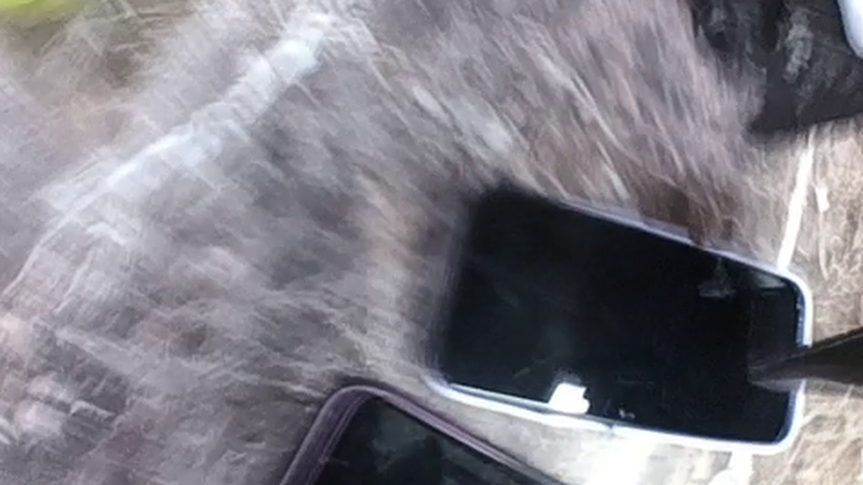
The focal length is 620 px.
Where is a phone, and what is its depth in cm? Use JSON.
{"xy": [587, 316], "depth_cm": 21.3}
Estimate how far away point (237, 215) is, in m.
0.207
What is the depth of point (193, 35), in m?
0.219
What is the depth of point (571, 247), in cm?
21.6
